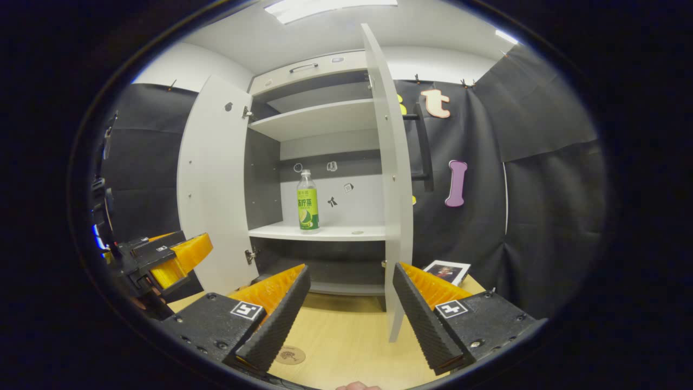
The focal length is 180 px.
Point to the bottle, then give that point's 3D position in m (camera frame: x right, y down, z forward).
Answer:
[307,203], at (-0.129, 0.017, 0.538)

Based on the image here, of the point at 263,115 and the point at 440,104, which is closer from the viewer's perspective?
the point at 263,115

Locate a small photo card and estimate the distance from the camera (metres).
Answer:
[447, 270], 0.570 metres

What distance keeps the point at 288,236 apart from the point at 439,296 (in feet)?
1.664

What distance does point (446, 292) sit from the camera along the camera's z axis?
0.083 m

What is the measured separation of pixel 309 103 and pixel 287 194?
0.497 metres

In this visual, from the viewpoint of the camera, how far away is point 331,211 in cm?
75.0

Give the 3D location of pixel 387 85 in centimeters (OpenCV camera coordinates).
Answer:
(5.5, -17.8, 18.6)

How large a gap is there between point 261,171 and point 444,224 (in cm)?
97.3

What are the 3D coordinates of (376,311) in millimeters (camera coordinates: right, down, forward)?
(107, 484, 523)

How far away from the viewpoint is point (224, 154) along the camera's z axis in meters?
0.435

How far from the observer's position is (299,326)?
1.442 feet

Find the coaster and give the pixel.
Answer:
[289,355]

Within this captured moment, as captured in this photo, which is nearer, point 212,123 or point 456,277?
point 212,123

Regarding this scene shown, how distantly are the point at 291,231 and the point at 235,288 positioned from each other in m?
0.323

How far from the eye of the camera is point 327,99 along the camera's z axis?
65.0 centimetres

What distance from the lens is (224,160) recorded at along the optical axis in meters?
0.438

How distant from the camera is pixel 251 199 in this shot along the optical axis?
58.7cm

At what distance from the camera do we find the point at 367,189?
0.715 m

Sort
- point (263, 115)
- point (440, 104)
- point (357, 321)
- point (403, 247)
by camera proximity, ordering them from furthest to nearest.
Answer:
point (440, 104)
point (263, 115)
point (357, 321)
point (403, 247)
